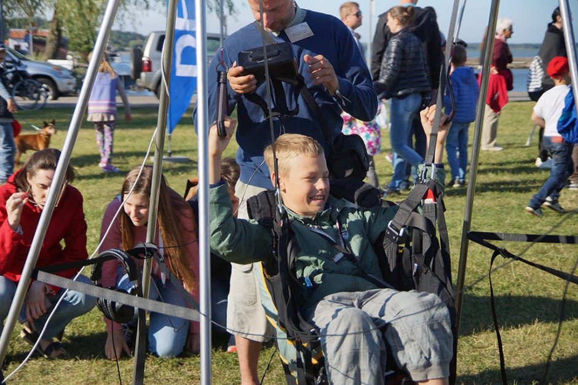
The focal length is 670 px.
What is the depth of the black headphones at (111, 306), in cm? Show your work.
Edge pixels: (116, 249), (114, 322)
Physical span ~ 23.6 cm
Span in the image = sqrt((116 - 114)**2 + (322 - 249)**2) = 73 px
Distance = focal length * physical span / span in the image = 670 * 23.6 / 73 = 216.6 cm
